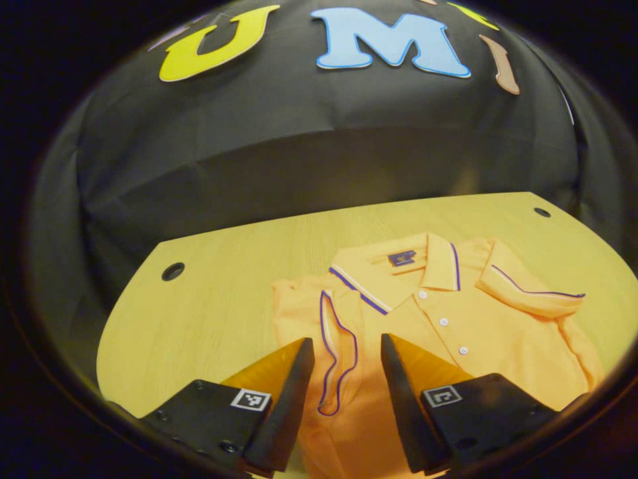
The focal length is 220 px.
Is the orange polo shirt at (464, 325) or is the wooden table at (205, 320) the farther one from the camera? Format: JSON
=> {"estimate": "wooden table"}
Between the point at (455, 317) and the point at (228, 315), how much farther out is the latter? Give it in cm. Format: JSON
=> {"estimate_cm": 6}
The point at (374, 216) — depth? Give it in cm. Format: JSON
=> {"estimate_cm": 40}
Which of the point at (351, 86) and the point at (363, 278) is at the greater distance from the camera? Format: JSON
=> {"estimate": "point at (351, 86)"}
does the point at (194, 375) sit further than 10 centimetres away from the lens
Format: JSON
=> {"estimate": true}
